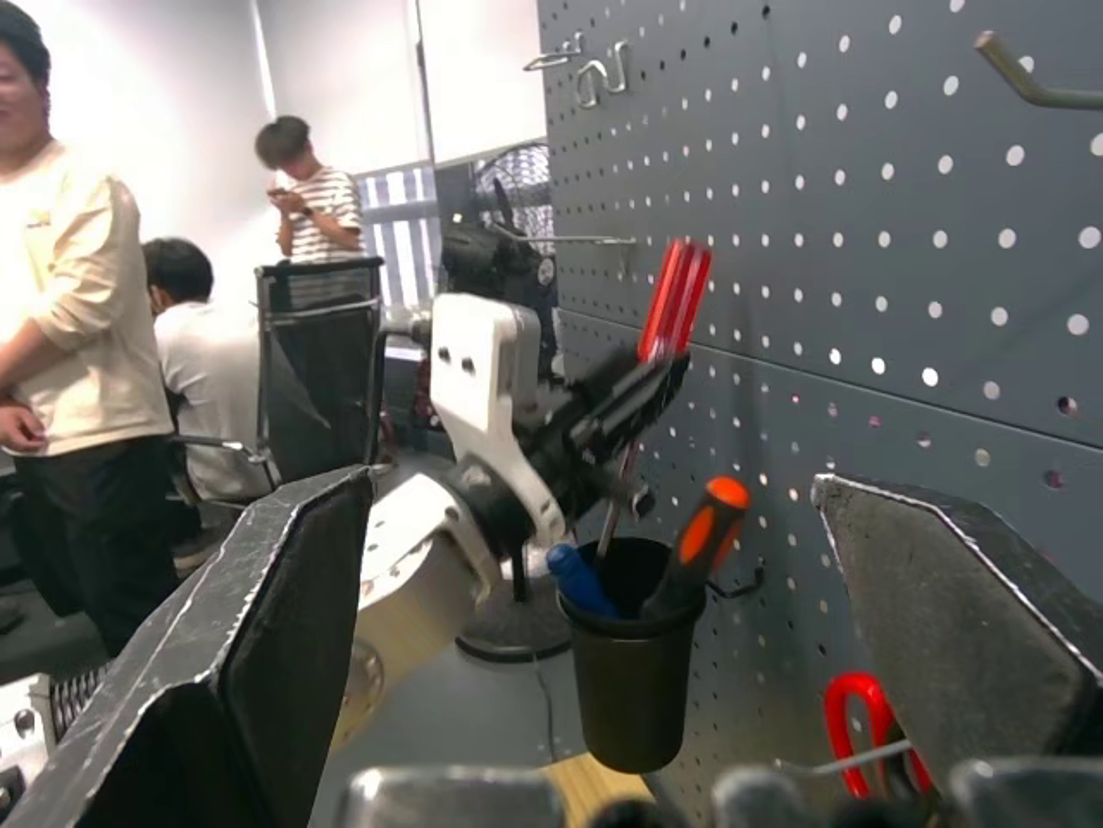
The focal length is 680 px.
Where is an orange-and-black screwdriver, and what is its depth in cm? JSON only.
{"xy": [710, 533], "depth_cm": 36.6}
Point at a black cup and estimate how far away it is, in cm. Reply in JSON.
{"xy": [652, 715], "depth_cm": 39.7}
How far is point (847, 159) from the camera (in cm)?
28.6
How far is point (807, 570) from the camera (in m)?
0.352
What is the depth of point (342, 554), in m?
0.087
